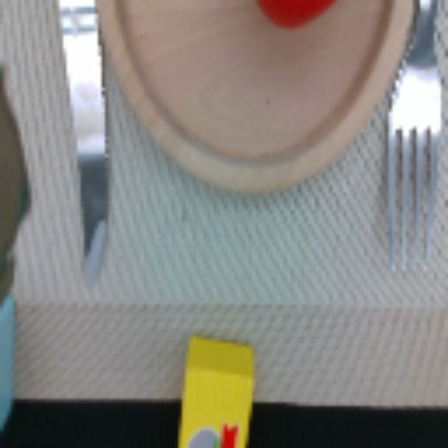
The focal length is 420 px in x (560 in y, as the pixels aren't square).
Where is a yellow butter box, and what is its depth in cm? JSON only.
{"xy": [218, 393], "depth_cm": 20.1}
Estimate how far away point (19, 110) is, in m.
0.186
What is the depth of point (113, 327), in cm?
21.1
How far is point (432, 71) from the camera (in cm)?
17.3
